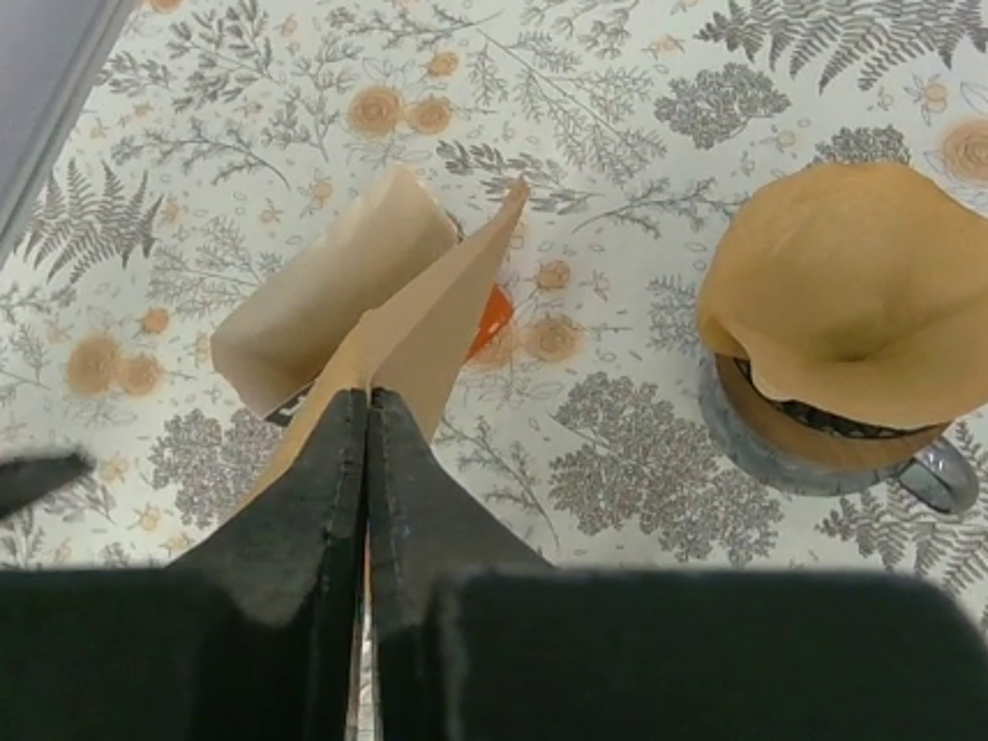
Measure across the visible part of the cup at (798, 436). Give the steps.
Physical span ~ 13.9 cm
Edges: (700, 405), (976, 494)
Span in pixels = sqrt((976 - 700)**2 + (494 - 405)**2) = 290 px
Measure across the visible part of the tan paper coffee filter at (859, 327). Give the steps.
Physical span ~ 9.0 cm
Edges: (811, 405), (943, 193)
Span in pixels = sqrt((943 - 811)**2 + (405 - 193)**2) = 250 px
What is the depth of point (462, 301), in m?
0.187
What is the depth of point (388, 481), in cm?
10.3
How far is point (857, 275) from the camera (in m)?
0.358
